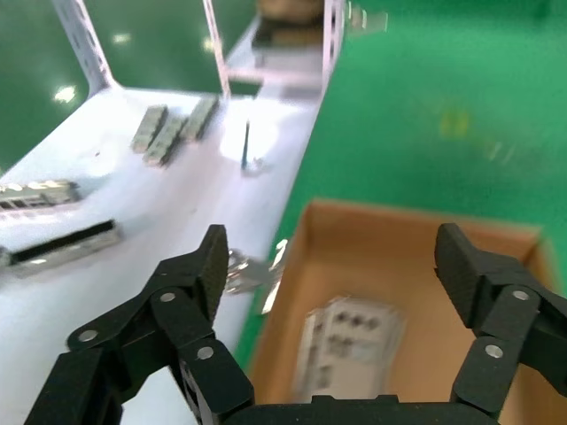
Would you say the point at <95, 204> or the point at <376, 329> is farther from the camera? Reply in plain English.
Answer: Of the point at <95, 204> and the point at <376, 329>, the more remote from the camera is the point at <95, 204>.
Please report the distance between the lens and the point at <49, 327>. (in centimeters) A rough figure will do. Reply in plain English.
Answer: The point at <49, 327> lies at roughly 44 cm from the camera.
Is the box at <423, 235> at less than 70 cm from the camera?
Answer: yes
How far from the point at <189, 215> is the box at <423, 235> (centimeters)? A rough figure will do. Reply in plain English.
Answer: The direct distance between the box at <423, 235> and the point at <189, 215> works out to 33 cm.
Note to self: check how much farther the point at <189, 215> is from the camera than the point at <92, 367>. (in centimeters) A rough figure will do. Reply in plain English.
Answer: The point at <189, 215> is more remote from the camera than the point at <92, 367> by 45 cm.
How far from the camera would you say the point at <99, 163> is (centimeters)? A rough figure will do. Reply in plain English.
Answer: In this image, the depth of the point at <99, 163> is roughly 62 cm.
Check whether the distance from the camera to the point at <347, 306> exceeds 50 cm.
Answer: no
